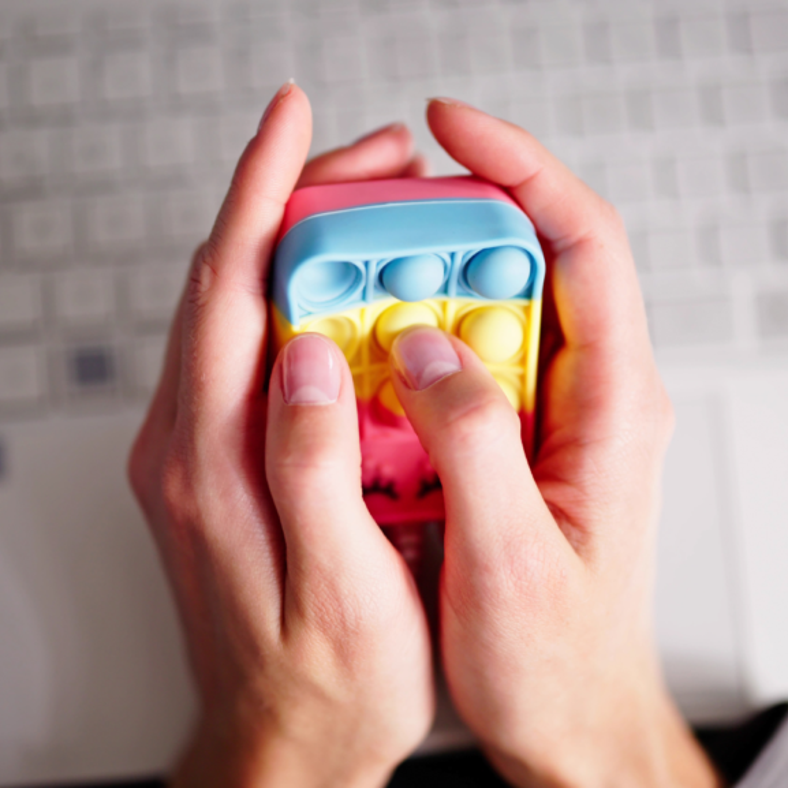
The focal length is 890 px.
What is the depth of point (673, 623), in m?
0.267
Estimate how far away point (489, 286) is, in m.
0.169
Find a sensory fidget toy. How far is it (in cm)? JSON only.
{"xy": [403, 287], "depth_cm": 16.8}
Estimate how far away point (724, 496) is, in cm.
26.8
